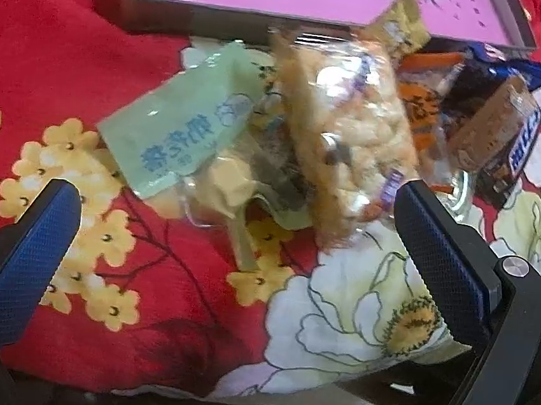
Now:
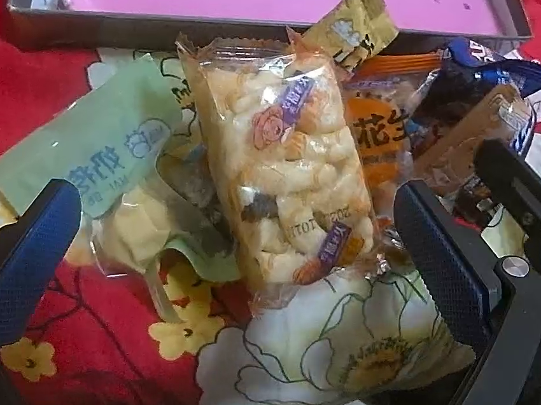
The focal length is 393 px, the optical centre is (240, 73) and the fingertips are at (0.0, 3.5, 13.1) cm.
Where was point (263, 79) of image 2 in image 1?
[338, 56]
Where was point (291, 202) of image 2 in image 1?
[361, 150]
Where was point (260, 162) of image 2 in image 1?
[338, 118]
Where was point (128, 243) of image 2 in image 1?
[222, 189]
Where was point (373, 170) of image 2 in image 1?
[414, 140]
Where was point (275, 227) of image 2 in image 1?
[348, 171]
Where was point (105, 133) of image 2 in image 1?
[199, 103]
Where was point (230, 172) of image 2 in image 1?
[315, 126]
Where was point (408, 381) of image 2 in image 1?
[435, 350]
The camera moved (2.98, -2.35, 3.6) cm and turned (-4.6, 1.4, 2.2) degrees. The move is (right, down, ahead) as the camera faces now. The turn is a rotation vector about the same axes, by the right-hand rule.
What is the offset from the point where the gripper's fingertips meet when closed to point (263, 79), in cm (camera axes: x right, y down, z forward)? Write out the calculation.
Same point in image 1: (338, 56)
Lens distortion: small
With the camera's turn undone = (338, 56) rotated by (4.6, -1.4, -2.2) degrees = (327, 21)
Disparity in x = 327 - 263 = 64 px
Pixels from centre = 327 - 240 = 87 px
Depth = (focal length × move right - pixels from centre × move ahead) / disparity = (393 × 2.98 - 87 × 3.6) / 64 = (1171.14 - 313.2) / 64 = 857.94 / 64 = 13.4 cm
Right of the camera = (x - centre x) × depth / focal length = (263 - 240) × 13.4 / 393 = 0.8 cm
Down from the camera = (y - centre y) × depth / focal length = (79 - 73) × 13.4 / 393 = 0.2 cm
Offset = (right, down, depth) - fingertips = (0.8, 0.2, 13.4) - (0.0, 3.5, 13.1) = (0.8, -3.3, 0.3) cm
If I closed now, would that point be between the fingertips? no
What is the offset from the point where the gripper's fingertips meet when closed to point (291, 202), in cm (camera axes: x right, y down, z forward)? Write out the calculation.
Same point in image 1: (361, 150)
Lens distortion: small
With the camera's turn undone = (361, 150) rotated by (4.6, -1.4, -2.2) degrees = (351, 113)
Disparity in y = 113 - 202 = -89 px
Pixels from centre = 113 - 73 = 40 px
Depth = (focal length × move down - pixels from centre × move ahead) / disparity = (393 × (-2.35) - 40 × 3.6) / (-89) = (-923.55 - 144) / (-89) = -1067.55 / (-89) = 12.0 cm
Right of the camera ≈ 1.6 cm
Down from the camera ≈ 4.1 cm
Offset = (right, down, depth) - fingertips = (1.6, 4.1, 12.0) - (0.0, 3.5, 13.1) = (1.6, 0.6, -1.1) cm
If I closed now, would that point be between the fingertips? yes
